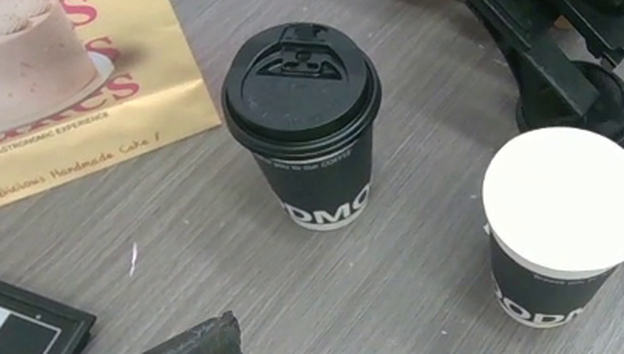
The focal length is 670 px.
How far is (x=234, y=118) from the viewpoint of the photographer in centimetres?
38.7

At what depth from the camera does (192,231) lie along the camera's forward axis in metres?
0.483

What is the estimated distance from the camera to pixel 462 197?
1.524ft

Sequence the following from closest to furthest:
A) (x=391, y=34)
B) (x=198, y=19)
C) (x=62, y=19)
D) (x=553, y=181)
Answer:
(x=553, y=181)
(x=62, y=19)
(x=391, y=34)
(x=198, y=19)

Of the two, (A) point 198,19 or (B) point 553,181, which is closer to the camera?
(B) point 553,181

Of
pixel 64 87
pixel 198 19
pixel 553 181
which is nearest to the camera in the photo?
pixel 553 181

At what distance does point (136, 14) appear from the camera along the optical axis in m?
0.431

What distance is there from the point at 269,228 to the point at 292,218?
0.017 m

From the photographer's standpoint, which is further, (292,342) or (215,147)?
(215,147)

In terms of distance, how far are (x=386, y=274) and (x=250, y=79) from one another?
151mm

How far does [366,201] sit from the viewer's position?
469 mm

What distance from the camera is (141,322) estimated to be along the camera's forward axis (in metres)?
0.448

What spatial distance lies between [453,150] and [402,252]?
9.3cm

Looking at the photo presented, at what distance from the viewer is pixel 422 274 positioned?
0.436 meters

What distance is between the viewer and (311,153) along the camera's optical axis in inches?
14.65

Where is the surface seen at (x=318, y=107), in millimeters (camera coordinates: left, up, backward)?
(-5, 37, -373)

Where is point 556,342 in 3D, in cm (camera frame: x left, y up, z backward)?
(-15.3, -10.3, -39.3)

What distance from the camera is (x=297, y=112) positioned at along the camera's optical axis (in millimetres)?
373

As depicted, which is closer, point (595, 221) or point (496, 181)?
point (595, 221)

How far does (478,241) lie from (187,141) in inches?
9.04

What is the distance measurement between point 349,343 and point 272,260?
81 mm

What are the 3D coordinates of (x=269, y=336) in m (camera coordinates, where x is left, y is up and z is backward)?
(0.026, -0.101, -0.428)

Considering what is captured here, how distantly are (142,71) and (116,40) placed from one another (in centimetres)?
3.1
